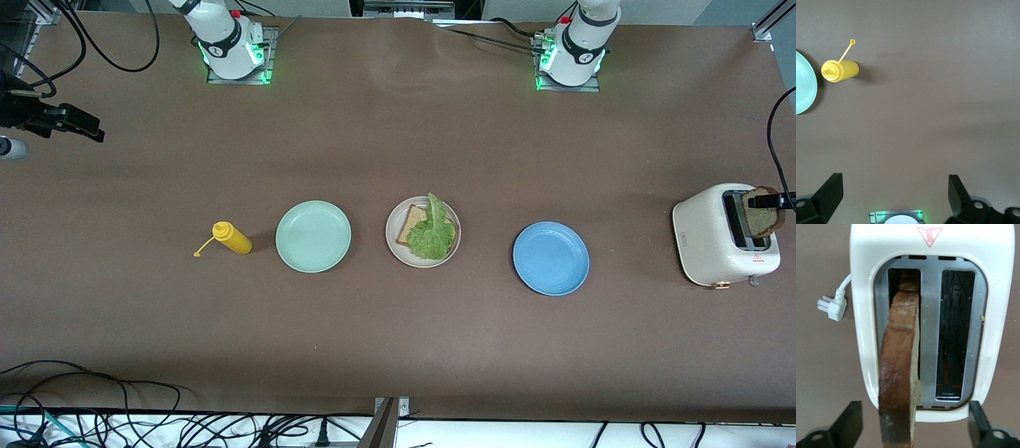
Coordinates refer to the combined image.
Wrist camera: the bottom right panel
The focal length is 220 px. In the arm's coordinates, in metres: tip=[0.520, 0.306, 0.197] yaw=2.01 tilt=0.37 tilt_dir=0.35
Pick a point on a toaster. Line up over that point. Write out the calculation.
Toaster: at (933, 248)
Spot straight below the gripper: (915, 408)
Error right in the image: about 0.014 m
Error up in the image: about 0.107 m
Image right, in the arm's axes = (cos(yaw), sin(yaw)) = (cos(2.01), sin(2.01)) = (-0.425, 0.905)
Image up, in the arm's axes = (-sin(yaw), cos(yaw)) = (-0.905, -0.425)
Move = error right * image right + error up * image up = 0.014 * (-0.425, 0.905) + 0.107 * (-0.905, -0.425) = (-0.103, -0.033) m
Goal = tip + move = (0.520, 0.306) + (-0.103, -0.033) = (0.417, 0.273) m
Distance to move = sqrt((-0.103)^2 + (-0.033)^2) = 0.108 m
Already lined up (within 0.02 m)? 0.108 >= 0.02, so no
